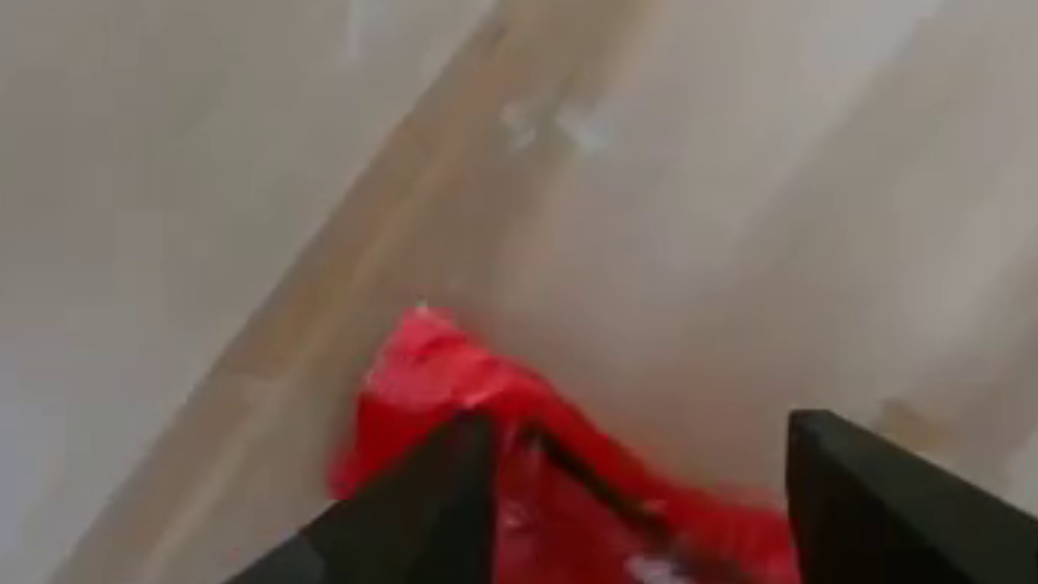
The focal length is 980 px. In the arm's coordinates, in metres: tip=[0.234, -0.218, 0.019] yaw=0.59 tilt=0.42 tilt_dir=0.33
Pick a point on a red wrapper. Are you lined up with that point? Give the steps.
Red wrapper: pixel (594, 558)
Where the gripper would land: (563, 354)
Error right in the image ≈ -0.003 m
Error up in the image ≈ -0.021 m
Image right, in the arm's axes = (cos(yaw), sin(yaw)) = (cos(0.59), sin(0.59)) = (0.831, 0.556)
Image up, in the arm's axes = (-sin(yaw), cos(yaw)) = (-0.556, 0.831)
Move = error right × image right + error up × image up = -0.003 × (0.831, 0.556) + (-0.021) × (-0.556, 0.831) = (0.009, -0.019) m
Goal = tip + move = (0.234, -0.218) + (0.009, -0.019) = (0.243, -0.237) m
Length of the move = √(0.009² + (-0.019)²) = 0.021 m
Lined up (within 0.02 m)? 0.021 ≥ 0.02, so no
